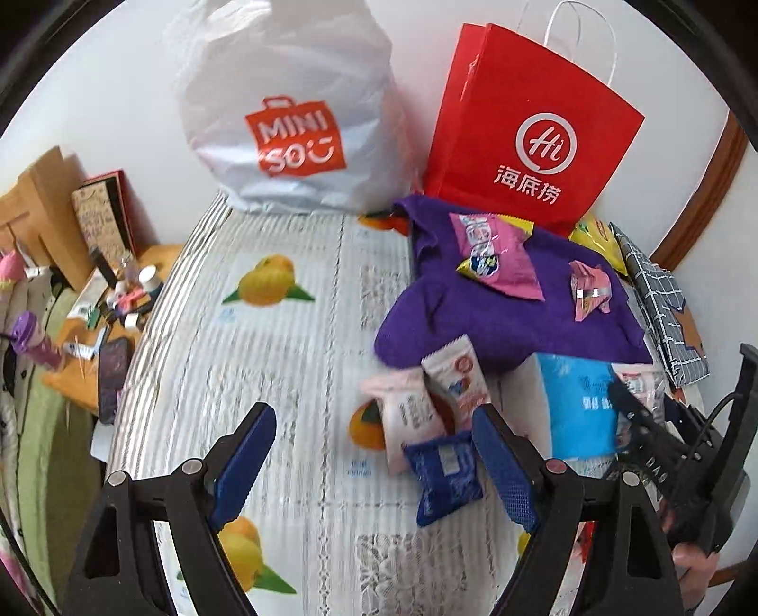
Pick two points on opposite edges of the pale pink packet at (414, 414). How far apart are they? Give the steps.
Physical size ≈ 3.9 cm
Edge pixels: (382, 426), (434, 407)
Size in the image = √((434 − 382)² + (426 − 407)²) = 55 px
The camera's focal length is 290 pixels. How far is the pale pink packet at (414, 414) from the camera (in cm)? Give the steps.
Depth = focal length × physical size ÷ size in the image = 290 × 3.9 ÷ 55 = 20.6 cm
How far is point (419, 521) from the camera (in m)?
0.17
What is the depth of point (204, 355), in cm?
21.4
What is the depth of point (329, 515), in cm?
16.6
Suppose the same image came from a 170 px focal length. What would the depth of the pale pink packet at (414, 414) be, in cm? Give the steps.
Depth = focal length × physical size ÷ size in the image = 170 × 3.9 ÷ 55 = 12.1 cm
